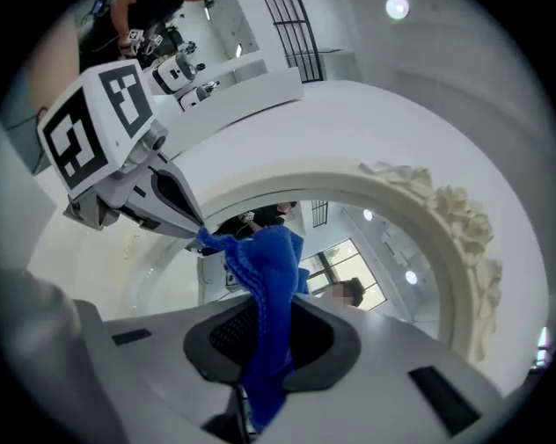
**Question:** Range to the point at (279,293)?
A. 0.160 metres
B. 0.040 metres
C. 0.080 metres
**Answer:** C. 0.080 metres

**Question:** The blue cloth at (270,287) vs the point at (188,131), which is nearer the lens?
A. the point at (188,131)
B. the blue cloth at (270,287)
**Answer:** B. the blue cloth at (270,287)

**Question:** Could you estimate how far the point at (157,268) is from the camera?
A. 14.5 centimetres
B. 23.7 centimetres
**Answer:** B. 23.7 centimetres

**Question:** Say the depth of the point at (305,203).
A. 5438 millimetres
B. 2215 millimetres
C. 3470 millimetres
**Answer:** A. 5438 millimetres

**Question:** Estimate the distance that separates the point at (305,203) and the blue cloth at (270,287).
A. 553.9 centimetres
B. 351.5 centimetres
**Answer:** A. 553.9 centimetres

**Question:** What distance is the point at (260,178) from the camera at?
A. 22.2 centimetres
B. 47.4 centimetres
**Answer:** A. 22.2 centimetres

